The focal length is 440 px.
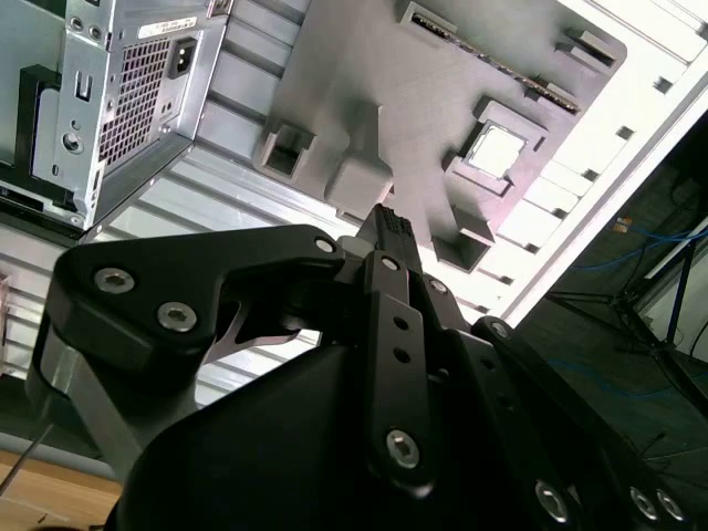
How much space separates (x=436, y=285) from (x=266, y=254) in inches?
2.18

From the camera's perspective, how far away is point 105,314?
69 millimetres

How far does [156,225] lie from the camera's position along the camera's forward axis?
408 millimetres

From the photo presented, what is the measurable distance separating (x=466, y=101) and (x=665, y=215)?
128.3 cm

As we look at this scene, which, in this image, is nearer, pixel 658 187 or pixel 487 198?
pixel 487 198

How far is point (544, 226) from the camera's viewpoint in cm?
39.5

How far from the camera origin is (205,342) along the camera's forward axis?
0.241 feet

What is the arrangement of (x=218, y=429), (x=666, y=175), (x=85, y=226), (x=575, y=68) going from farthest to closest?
(x=666, y=175)
(x=575, y=68)
(x=85, y=226)
(x=218, y=429)

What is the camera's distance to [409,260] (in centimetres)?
14.4

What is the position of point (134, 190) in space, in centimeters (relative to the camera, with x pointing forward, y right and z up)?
(26.8, -13.5, 4.4)

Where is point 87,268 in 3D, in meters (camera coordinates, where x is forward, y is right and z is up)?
(0.074, -0.045, -0.001)

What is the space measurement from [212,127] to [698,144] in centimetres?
132.8

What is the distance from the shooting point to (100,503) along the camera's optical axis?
87.1 cm

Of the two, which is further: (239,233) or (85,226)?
(85,226)

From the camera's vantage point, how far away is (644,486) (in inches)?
3.28

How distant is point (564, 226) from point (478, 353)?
342 millimetres

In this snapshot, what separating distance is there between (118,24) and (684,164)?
1455 millimetres

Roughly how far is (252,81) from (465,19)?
162 millimetres

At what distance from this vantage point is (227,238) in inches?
3.97

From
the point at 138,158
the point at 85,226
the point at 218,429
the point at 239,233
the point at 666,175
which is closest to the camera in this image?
the point at 218,429

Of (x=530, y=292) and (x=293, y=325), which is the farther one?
(x=530, y=292)

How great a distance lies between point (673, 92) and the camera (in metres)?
0.33

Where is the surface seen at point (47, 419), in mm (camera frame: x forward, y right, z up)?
(84, -59, -30)
